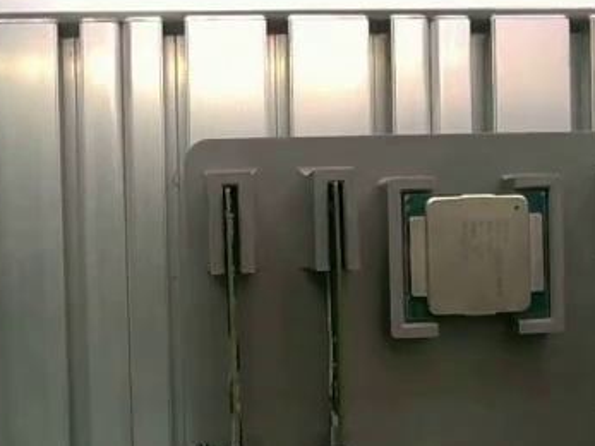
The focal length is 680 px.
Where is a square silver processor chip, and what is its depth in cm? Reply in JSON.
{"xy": [479, 232], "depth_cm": 24.2}
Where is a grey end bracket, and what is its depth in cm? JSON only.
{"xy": [242, 180], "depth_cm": 23.0}
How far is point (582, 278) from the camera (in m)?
0.259
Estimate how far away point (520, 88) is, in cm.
26.4
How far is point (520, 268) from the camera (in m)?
0.243
